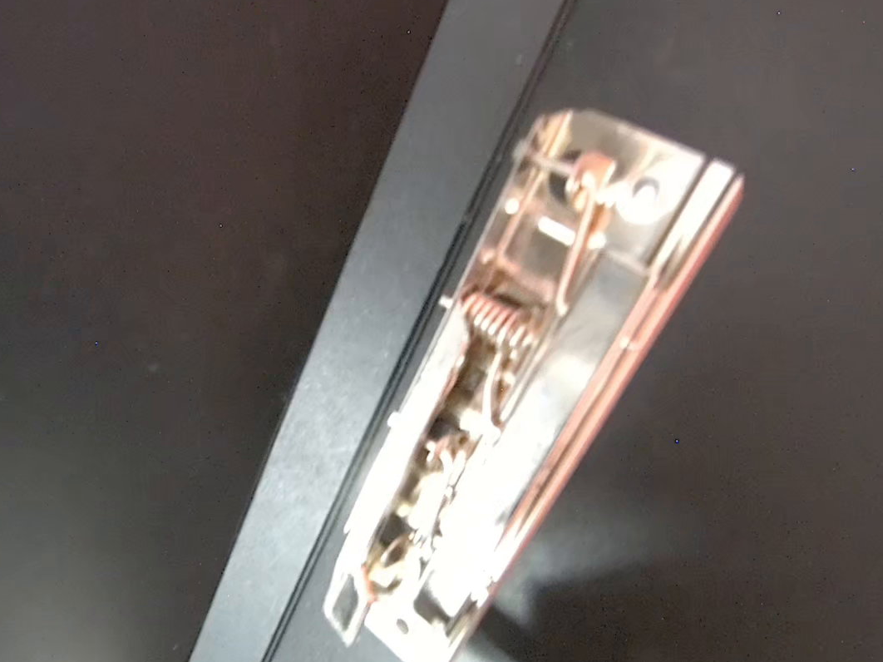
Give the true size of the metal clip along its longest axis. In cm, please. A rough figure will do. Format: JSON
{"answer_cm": 10}
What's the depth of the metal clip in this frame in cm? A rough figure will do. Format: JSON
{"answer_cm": 9}
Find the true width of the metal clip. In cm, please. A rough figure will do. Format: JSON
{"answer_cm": 3}
